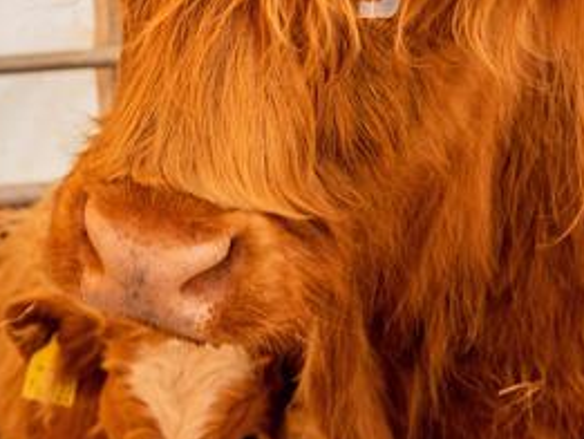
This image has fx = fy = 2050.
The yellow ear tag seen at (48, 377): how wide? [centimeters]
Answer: 5.4cm
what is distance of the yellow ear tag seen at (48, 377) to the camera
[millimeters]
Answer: 2157mm
